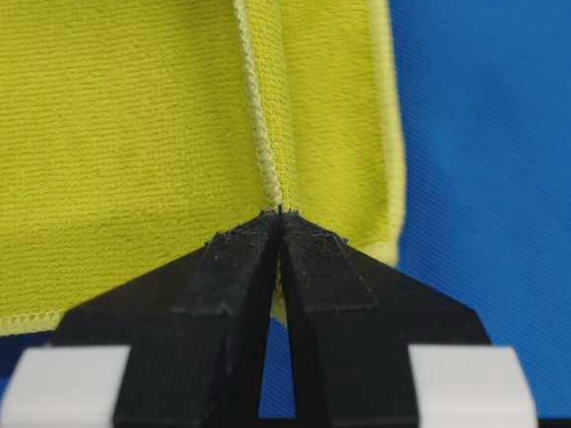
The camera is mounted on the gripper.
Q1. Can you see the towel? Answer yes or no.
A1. Yes.

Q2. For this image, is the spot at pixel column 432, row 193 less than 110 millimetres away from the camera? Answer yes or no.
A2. No.

